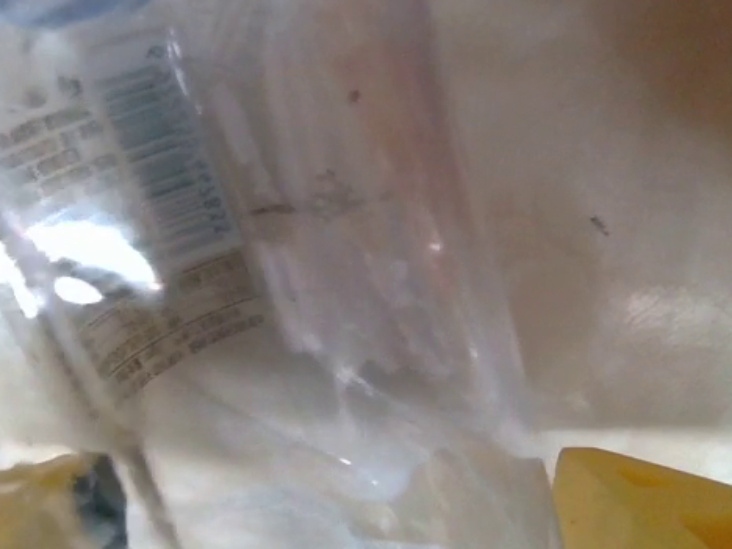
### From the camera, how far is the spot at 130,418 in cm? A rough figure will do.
Approx. 10 centimetres.

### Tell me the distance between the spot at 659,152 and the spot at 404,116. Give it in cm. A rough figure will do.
Approx. 4 centimetres.

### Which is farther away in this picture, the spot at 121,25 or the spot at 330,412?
The spot at 330,412.

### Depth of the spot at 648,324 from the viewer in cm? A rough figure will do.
Approx. 10 centimetres.

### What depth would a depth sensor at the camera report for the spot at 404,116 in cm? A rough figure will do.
Approx. 8 centimetres.

